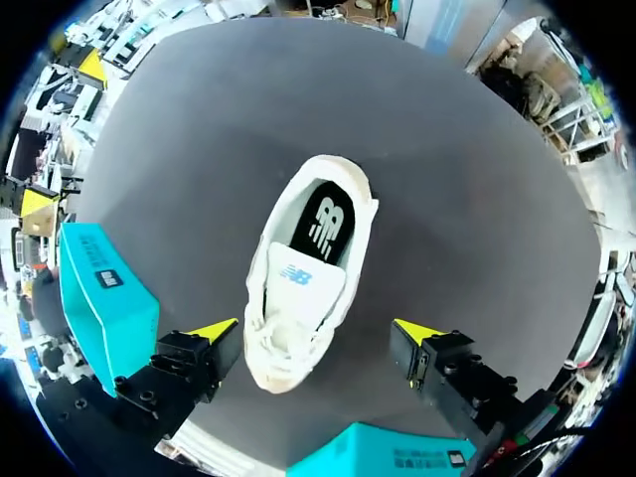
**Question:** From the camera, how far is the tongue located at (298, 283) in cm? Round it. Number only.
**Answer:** 17

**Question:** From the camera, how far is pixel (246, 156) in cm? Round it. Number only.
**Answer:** 27

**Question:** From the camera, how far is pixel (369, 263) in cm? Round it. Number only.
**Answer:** 25

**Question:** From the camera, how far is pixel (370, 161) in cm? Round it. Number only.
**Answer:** 25

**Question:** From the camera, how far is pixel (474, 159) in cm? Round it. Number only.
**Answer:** 22

